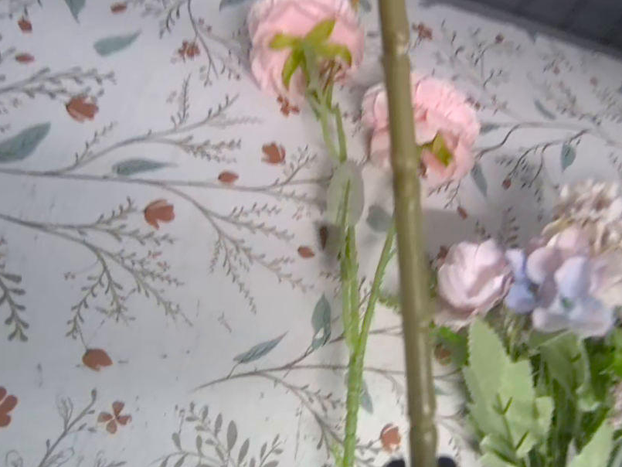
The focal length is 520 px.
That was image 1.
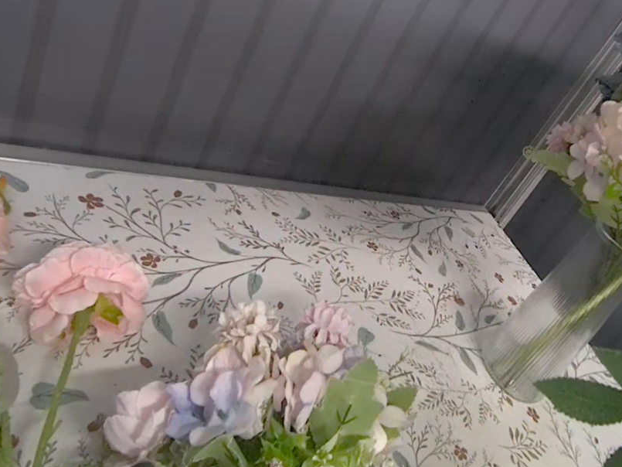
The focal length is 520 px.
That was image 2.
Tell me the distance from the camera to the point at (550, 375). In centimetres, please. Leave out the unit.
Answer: 53.4
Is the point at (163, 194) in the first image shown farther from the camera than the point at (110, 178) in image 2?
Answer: no
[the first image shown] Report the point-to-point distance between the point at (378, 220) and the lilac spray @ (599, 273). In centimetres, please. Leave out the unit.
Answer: 14.1
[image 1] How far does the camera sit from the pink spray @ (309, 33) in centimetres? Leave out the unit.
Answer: 32.3
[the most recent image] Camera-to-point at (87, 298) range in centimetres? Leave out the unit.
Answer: 38.7
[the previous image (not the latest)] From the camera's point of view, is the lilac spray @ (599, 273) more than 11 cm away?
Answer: yes
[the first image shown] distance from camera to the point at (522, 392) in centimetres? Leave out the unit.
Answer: 24.8
